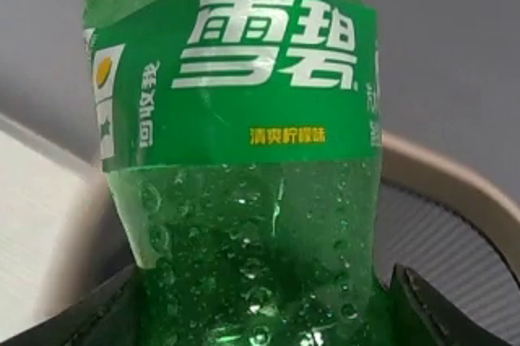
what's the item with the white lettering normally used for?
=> holding a drink
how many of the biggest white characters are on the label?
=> two
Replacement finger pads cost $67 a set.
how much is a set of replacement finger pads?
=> A set costs $67.
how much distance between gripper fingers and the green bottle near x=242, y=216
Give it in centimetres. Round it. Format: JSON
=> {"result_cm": 3}
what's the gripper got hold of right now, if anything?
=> It's holding a green plastic bottle.
